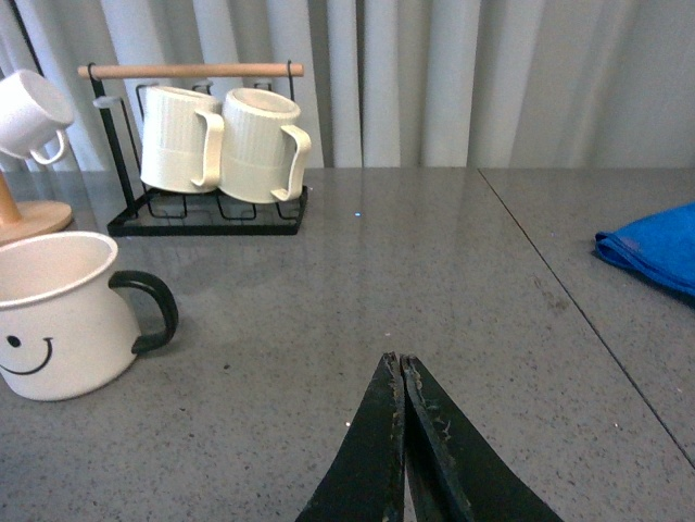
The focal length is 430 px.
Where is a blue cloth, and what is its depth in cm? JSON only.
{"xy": [655, 245], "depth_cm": 42.7}
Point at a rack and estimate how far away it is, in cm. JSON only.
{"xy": [160, 212], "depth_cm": 56.0}
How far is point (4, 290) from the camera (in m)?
0.296
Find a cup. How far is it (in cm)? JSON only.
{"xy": [71, 336], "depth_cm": 26.8}
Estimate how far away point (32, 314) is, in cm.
24.9
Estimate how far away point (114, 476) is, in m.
0.245
